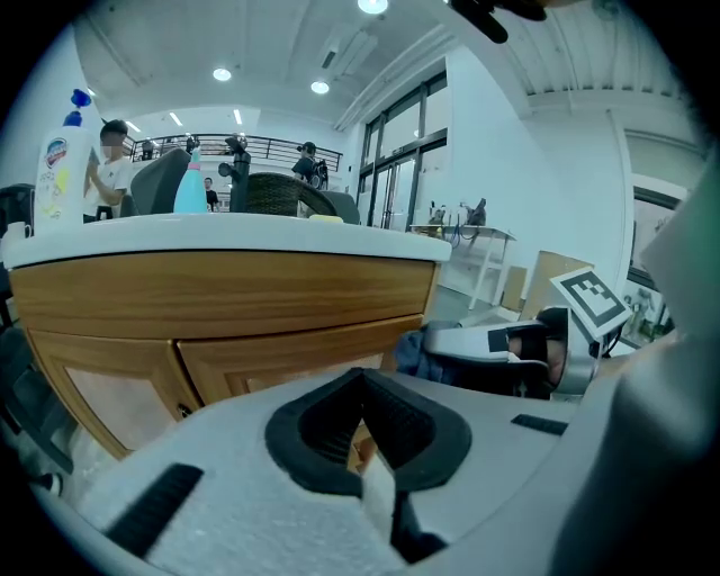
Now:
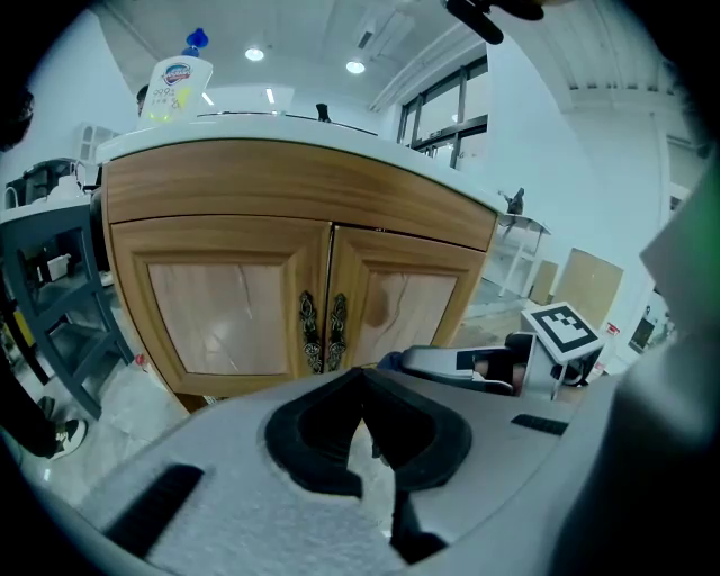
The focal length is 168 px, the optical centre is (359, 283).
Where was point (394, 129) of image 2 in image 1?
[358, 148]
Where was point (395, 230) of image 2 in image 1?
[255, 334]
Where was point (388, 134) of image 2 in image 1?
[353, 153]
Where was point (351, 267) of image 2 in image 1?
[215, 381]
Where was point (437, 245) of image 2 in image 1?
[333, 335]
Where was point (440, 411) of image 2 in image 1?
on the gripper
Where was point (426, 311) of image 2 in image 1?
hidden
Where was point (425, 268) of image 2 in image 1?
[324, 361]
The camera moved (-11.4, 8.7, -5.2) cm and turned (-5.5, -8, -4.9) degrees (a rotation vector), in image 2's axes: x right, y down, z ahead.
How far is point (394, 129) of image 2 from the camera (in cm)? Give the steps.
Match in image 1: (358, 148)
Lens distortion: too large to triangulate
Estimated depth ≈ 440.8 cm
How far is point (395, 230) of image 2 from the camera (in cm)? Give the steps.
Match in image 1: (255, 334)
Lens distortion: too large to triangulate
Estimated depth ≈ 19.2 cm
